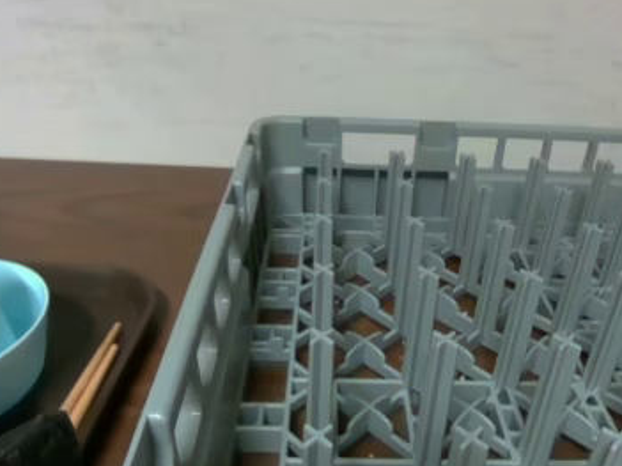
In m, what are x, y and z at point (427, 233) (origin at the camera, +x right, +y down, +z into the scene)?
(0.097, 0.000, 0.472)

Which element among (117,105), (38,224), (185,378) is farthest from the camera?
(117,105)

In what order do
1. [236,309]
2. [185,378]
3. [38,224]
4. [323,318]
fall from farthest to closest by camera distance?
1. [38,224]
2. [323,318]
3. [236,309]
4. [185,378]

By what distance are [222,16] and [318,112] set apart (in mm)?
126

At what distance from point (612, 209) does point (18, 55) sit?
560mm

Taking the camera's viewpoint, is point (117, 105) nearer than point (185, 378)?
No

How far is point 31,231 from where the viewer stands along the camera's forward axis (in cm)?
50.2

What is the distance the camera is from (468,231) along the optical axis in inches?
17.00

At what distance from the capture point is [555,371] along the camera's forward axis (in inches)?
9.70

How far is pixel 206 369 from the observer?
24.7 cm

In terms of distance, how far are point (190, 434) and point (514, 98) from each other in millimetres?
477

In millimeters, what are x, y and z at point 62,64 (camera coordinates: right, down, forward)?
(-241, -164, 582)

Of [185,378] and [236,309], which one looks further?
[236,309]

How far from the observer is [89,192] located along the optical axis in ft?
1.864

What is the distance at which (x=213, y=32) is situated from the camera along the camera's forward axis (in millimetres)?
556

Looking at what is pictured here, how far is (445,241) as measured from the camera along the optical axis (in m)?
0.465

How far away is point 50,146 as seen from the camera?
62.6 centimetres

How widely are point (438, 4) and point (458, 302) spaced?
28.9cm

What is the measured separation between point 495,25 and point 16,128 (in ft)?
1.615

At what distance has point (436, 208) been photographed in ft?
1.574

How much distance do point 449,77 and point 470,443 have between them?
42.3cm

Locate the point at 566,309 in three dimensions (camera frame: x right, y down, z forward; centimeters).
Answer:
(16.3, 4.9, 35.5)

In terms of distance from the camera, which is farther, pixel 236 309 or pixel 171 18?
pixel 171 18
